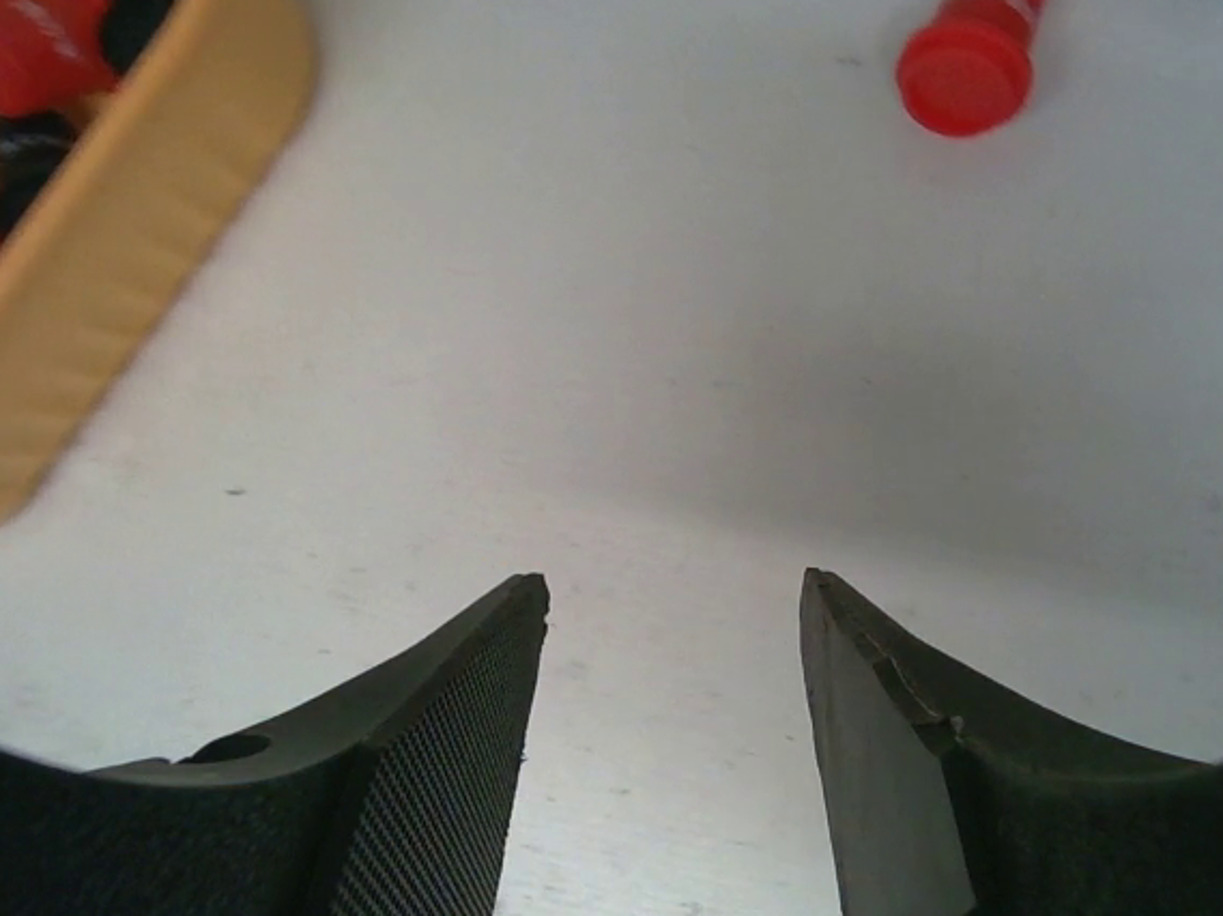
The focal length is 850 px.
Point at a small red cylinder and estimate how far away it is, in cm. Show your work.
Location: (963, 72)
Edge pixels: (909, 42), (1030, 62)
Span in pixels = √((1030 − 909)² + (62 − 42)²) = 123 px
True span ≈ 3.1 cm
Distance = focal length × true span / span in pixels = 850 × 3.1 / 123 = 21.4 cm
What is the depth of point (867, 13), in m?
0.250
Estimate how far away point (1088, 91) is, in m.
0.240
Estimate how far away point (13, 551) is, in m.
0.278
